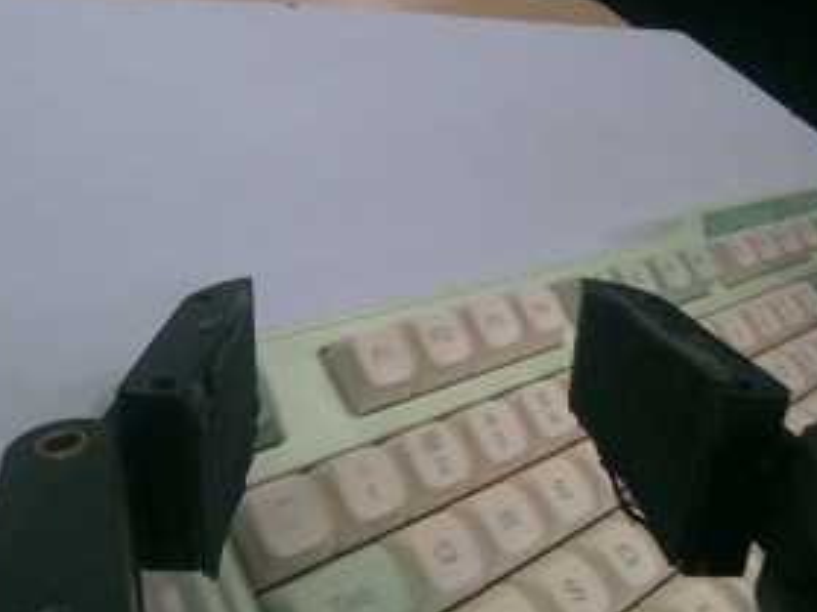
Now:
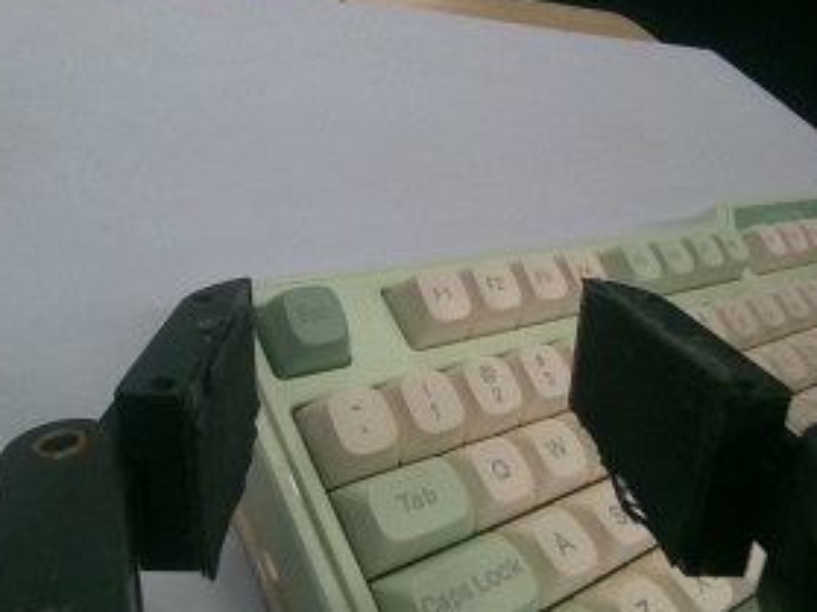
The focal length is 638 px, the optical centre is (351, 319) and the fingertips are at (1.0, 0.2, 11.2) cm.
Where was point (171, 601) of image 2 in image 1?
out of view
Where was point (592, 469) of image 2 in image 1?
[547, 536]
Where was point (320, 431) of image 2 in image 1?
[245, 532]
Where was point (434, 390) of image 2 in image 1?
[372, 470]
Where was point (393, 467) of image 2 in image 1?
[329, 559]
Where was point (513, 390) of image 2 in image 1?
[459, 456]
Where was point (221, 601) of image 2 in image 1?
out of view
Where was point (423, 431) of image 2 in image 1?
[359, 519]
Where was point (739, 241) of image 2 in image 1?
[705, 255]
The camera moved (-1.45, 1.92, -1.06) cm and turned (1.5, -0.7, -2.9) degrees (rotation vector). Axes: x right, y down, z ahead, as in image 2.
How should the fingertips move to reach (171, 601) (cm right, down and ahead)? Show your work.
Same point in image 1: out of view, so can't triangulate
Depth by eye ≈ 13.1 cm
Right of the camera = (x - centre x) · depth / focal length = (171 - 351) · 13.1 / 638 = -3.7 cm
Down from the camera = (y - centre y) · depth / focal length = (601 - 319) · 13.1 / 638 = 5.8 cm
From the fingertips = (right, down, depth) - fingertips = (-3.7, 5.8, 13.1) - (1.0, 0.2, 11.2) = (-4.7, 5.6, 1.9) cm
Between the fingers? no
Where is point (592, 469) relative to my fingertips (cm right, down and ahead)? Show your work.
Same point in image 1: (547, 536)
Lens distortion: small
With the camera's turn undone = (547, 536) rotated by (-1.5, 0.7, 2.9) degrees = (546, 566)
Shift in y = 566 - 469 = 97 px
Pixels from centre = 566 - 319 = 247 px
Depth = (focal length · move down - pixels from centre · move ahead) / shift = (638 · 1.92 - 247 · (-1.06)) / 97 = (1224.96 - (-261.82)) / 97 = 1486.78 / 97 = 15.3 cm
Right of the camera = (x - centre x) · depth / focal length = (592 - 351) · 15.3 / 638 = 5.8 cm
Down from the camera = (y - centre y) · depth / focal length = (469 - 319) · 15.3 / 638 = 3.6 cm
From the fingertips = (right, down, depth) - fingertips = (5.8, 3.6, 15.3) - (1.0, 0.2, 11.2) = (4.8, 3.4, 4.1) cm
Between the fingers? no
